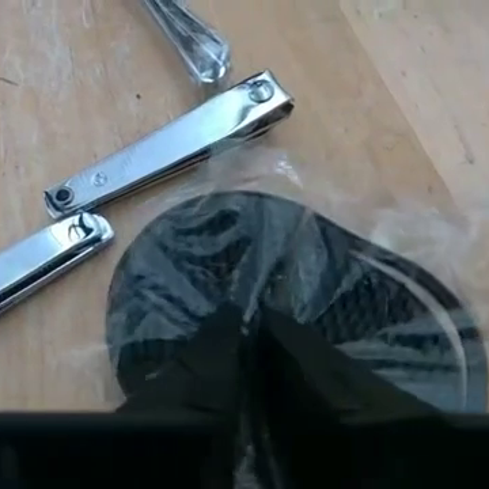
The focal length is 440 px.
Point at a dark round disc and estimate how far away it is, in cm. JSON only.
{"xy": [310, 306], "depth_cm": 10.5}
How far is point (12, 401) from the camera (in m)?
0.099
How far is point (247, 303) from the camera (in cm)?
10.5
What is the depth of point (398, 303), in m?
0.105
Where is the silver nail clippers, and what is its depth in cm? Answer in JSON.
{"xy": [159, 143], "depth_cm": 12.1}
